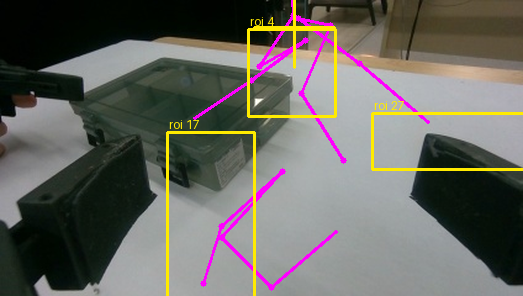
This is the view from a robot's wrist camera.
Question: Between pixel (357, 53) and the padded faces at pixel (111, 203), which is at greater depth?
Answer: Pixel (357, 53)

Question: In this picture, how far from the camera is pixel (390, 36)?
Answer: Approximately 140.1 centimetres

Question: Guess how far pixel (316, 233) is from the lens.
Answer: Approximately 17.9 centimetres

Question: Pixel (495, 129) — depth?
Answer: Approximately 24.5 centimetres

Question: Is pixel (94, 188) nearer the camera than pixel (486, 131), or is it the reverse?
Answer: Pixel (94, 188)

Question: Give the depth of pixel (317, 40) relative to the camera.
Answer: Approximately 271.4 centimetres

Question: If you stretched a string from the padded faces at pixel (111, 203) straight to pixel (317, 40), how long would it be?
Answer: Approximately 292.7 centimetres

